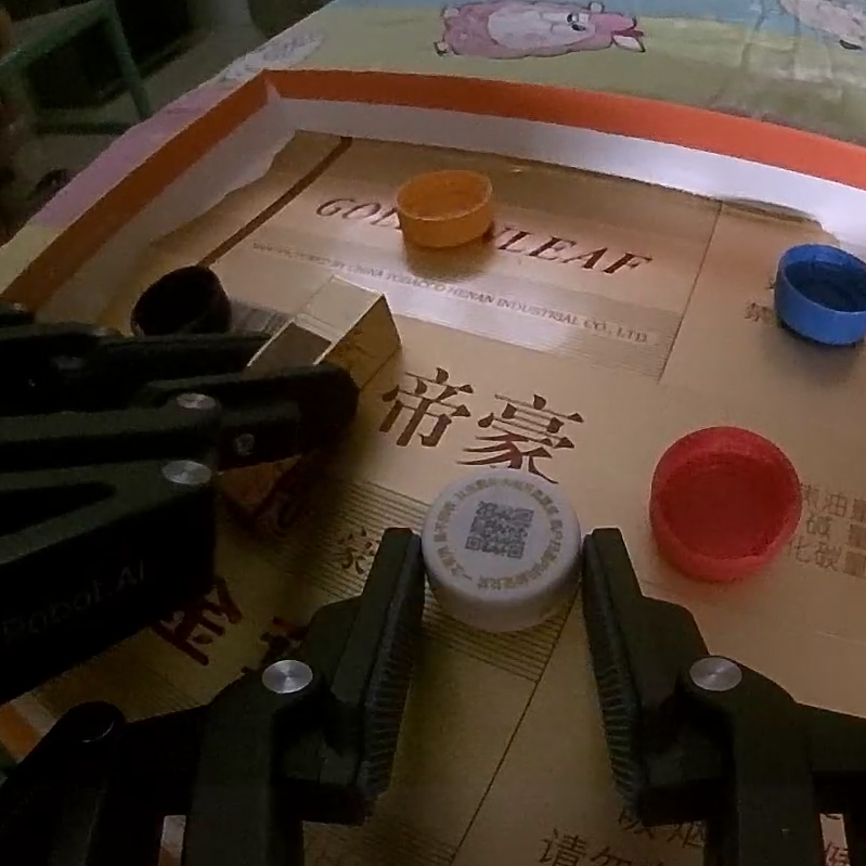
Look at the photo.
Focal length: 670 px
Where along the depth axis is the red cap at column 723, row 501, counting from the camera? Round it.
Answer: The red cap at column 723, row 501 sits about 13 cm away.
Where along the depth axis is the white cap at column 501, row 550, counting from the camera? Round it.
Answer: The white cap at column 501, row 550 sits about 12 cm away.
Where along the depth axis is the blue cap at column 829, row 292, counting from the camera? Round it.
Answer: The blue cap at column 829, row 292 sits about 17 cm away.
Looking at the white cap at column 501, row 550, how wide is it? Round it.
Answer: About 3 cm, judging by the image.
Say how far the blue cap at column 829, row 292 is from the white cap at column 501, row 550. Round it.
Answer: Close to 12 cm.
